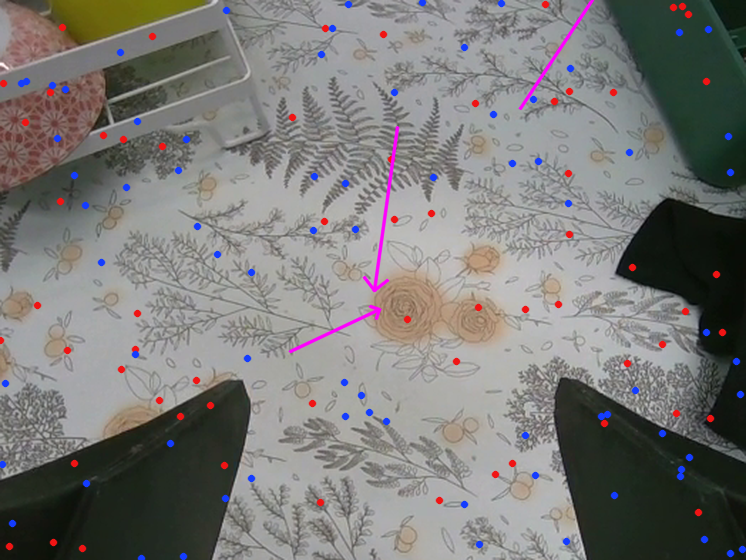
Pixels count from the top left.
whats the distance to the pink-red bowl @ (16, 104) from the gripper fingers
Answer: 25.7 centimetres
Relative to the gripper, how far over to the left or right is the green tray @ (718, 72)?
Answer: right 17.0 centimetres
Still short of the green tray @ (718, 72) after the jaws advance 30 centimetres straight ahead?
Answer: no
